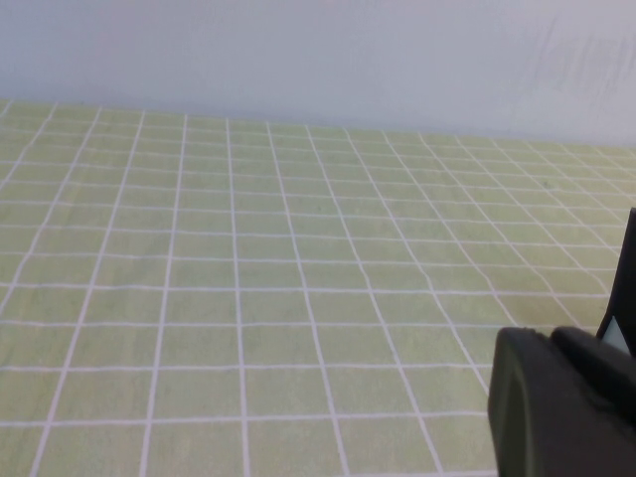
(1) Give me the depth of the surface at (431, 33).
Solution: Roughly 760 mm
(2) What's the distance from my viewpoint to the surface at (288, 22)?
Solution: Roughly 720 mm
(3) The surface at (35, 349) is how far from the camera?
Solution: Roughly 362 mm
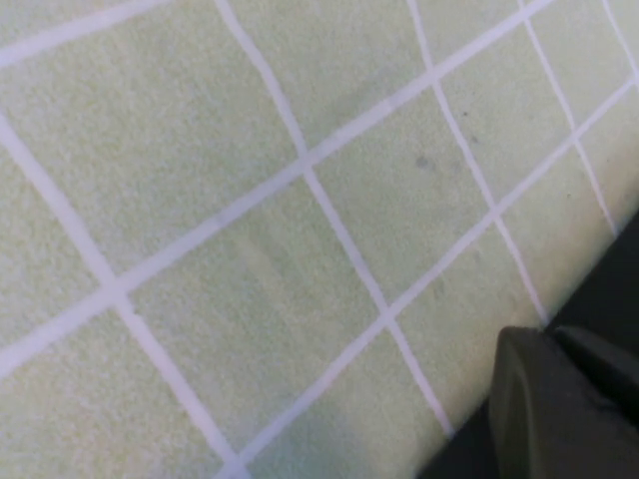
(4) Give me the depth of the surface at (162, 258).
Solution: Roughly 111 mm
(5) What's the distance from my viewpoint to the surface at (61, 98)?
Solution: Roughly 105 mm
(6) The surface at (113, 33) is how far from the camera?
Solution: Roughly 112 mm
